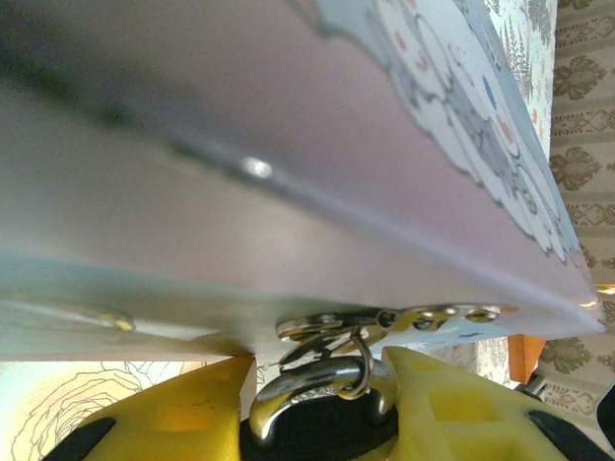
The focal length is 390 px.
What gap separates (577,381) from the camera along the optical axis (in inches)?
22.16

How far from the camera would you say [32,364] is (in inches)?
4.19

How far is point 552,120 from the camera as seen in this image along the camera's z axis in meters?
0.604

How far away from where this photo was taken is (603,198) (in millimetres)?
555

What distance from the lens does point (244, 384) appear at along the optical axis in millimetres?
83

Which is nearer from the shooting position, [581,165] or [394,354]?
[394,354]

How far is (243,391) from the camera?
3.23 inches

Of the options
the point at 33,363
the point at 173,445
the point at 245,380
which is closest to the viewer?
the point at 173,445

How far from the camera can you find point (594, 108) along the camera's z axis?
0.567m

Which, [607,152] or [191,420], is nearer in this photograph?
[191,420]

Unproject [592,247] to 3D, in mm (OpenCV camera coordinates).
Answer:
(425, 26, 560)

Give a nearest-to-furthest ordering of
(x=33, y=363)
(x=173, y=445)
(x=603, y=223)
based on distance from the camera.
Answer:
1. (x=173, y=445)
2. (x=33, y=363)
3. (x=603, y=223)

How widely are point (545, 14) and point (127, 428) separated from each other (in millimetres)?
652

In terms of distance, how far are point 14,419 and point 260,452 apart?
0.259ft

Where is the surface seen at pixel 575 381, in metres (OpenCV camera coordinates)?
(0.402, 0.227, 0.565)

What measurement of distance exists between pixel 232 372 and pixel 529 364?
1.572ft

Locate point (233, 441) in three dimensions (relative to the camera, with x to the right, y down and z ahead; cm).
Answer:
(-1.3, 3.8, 6.9)

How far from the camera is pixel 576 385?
0.564m

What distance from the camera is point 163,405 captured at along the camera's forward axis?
0.236 feet

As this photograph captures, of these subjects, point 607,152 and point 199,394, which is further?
point 607,152

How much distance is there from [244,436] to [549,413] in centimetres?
5.3

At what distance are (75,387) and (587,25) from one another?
77.1 cm

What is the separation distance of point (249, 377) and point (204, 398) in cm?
1.9
